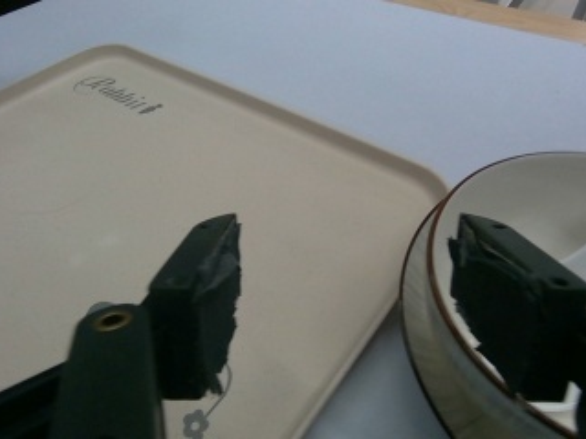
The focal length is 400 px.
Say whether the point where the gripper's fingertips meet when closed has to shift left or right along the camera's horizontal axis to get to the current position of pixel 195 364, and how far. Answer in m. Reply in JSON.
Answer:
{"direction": "left", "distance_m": 0.032}

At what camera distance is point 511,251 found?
7.9 cm

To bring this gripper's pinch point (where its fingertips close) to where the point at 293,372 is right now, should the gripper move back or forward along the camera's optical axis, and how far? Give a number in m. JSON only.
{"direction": "forward", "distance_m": 0.070}

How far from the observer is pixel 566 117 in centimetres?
28.0

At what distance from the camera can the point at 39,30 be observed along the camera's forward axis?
455 millimetres

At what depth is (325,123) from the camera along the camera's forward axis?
28.1 cm

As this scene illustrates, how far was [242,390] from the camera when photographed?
180mm

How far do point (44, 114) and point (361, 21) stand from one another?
0.311 meters

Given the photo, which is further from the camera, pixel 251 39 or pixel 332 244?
pixel 251 39

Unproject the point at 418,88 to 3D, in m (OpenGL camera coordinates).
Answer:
(0.103, 0.107, -0.320)

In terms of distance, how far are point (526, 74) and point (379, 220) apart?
206 mm

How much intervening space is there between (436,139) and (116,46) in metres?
0.318

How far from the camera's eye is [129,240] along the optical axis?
0.801 feet

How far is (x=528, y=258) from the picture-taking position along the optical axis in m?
0.076

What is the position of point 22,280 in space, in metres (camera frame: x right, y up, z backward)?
(-0.153, -0.035, -0.233)

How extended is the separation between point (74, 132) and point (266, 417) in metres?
0.270

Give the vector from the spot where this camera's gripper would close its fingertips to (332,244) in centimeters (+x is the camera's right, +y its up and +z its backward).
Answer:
(0.8, -0.8, -11.4)

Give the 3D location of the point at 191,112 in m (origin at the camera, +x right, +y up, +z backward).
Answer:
(-0.081, 0.086, -0.323)

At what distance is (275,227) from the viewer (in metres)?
0.238

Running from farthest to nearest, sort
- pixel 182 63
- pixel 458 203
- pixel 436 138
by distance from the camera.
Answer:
1. pixel 182 63
2. pixel 436 138
3. pixel 458 203

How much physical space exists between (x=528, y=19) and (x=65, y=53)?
489mm

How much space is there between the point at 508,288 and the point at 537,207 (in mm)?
114

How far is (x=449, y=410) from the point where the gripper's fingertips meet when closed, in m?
0.076

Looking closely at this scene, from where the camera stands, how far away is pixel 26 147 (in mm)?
315

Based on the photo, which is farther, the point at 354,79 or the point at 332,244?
the point at 354,79

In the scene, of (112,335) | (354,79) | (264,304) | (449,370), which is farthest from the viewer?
(354,79)

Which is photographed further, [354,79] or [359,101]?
[354,79]
